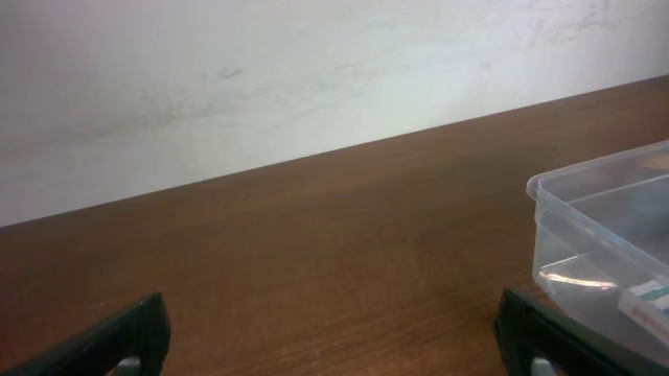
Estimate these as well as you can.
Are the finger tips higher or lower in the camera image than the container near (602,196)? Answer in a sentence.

In the camera image, the finger tips appear lower than the container near (602,196).

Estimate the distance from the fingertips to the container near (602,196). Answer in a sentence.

The container sits 29.9 centimeters from the gripper's fingertips.

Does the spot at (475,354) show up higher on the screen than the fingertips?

No.

